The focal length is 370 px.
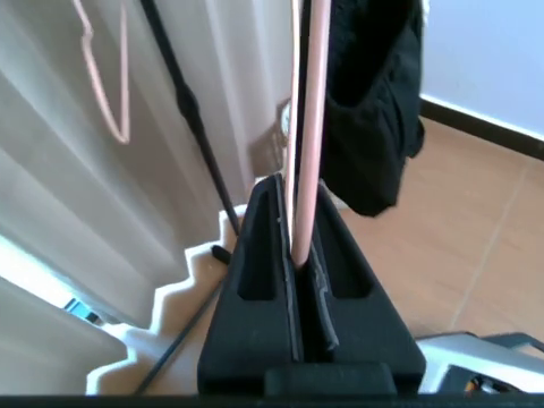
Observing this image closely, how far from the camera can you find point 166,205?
1081 millimetres

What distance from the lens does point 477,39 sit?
1280 millimetres

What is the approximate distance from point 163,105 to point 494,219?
1172 millimetres

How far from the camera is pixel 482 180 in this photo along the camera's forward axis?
1418 millimetres

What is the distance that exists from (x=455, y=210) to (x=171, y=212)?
1.00 m

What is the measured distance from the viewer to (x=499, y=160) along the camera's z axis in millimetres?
1461

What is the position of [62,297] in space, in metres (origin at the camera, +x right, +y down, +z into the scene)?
(-0.511, 0.229, 0.883)

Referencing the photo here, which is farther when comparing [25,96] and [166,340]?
[166,340]

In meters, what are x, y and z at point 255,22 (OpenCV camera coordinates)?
(-0.044, -0.477, 0.969)

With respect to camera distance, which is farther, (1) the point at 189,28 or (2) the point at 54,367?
(2) the point at 54,367

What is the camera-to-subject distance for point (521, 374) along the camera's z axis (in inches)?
32.72

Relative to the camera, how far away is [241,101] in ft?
3.76

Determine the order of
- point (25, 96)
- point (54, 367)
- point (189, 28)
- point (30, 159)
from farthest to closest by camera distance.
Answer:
point (54, 367) → point (189, 28) → point (30, 159) → point (25, 96)

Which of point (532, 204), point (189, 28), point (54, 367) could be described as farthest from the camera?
point (532, 204)

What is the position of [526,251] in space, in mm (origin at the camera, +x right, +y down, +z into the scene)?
(846, 157, 1250)

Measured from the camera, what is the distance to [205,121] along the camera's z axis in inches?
40.92

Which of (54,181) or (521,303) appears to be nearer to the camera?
(54,181)

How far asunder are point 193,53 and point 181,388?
0.96 m

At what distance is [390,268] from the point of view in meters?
1.27

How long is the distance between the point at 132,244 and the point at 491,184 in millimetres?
1283

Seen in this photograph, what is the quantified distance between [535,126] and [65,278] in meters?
1.59

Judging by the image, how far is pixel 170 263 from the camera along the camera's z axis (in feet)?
3.80

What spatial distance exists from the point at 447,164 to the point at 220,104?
956mm
